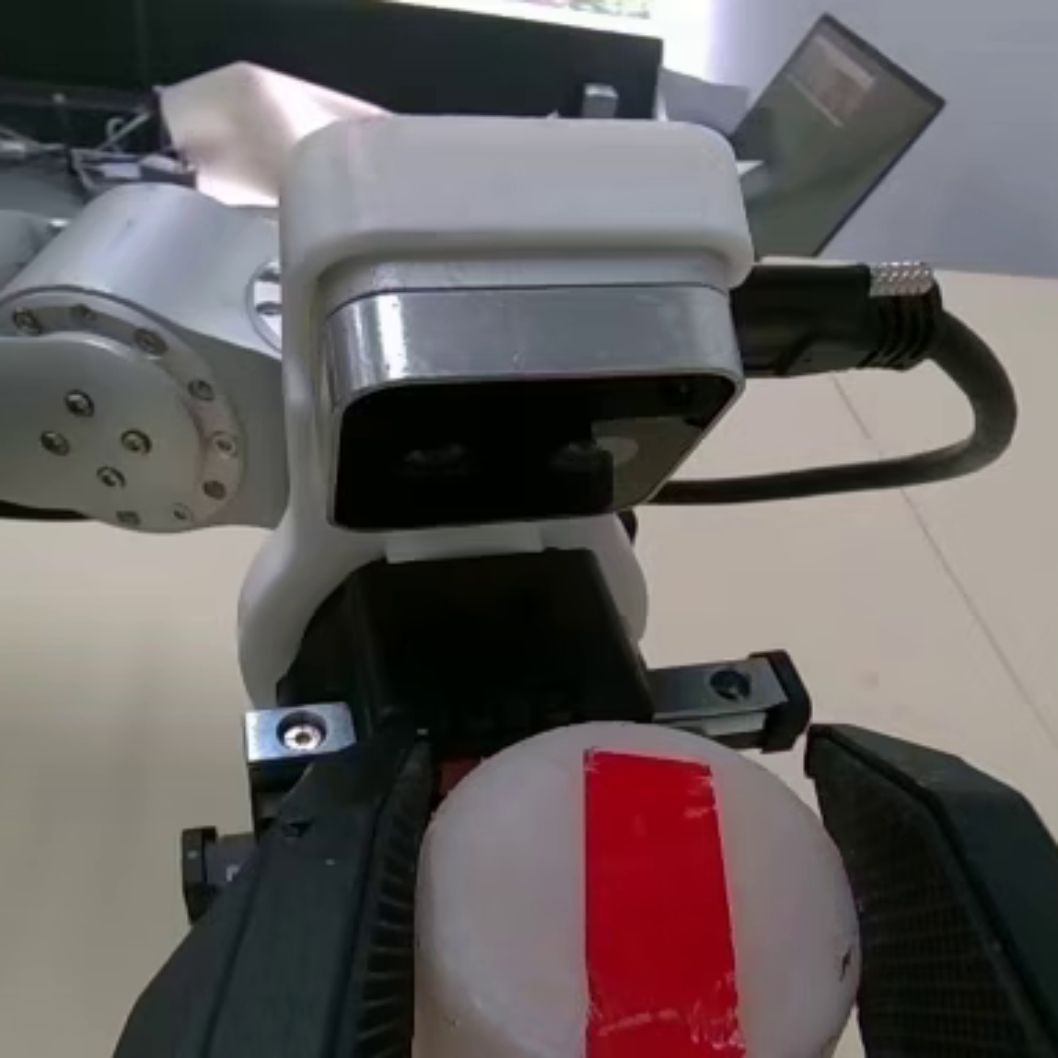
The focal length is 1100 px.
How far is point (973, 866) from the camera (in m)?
0.071
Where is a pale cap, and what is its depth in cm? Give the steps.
Location: (631, 937)
Edges: (419, 964), (858, 977)
Size in the image = sqrt((858 - 419)**2 + (977 - 964)**2) = 439 px
True size ~ 3.2 cm
Depth = focal length * true size / size in the image = 1100 * 3.2 / 439 = 8.0 cm
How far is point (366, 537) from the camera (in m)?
0.137
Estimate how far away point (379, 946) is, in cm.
7.0
